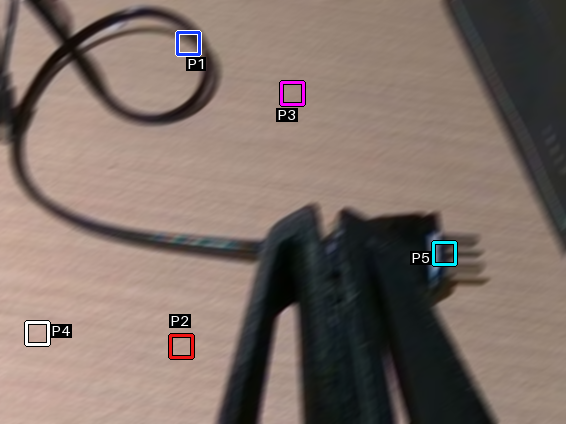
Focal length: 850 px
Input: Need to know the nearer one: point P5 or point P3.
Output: point P5
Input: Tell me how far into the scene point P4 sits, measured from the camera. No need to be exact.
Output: 12 in
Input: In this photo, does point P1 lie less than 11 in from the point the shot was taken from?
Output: no
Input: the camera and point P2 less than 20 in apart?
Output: yes
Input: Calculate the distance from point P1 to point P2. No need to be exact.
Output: 6 in
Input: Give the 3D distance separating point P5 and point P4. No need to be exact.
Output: 6 in
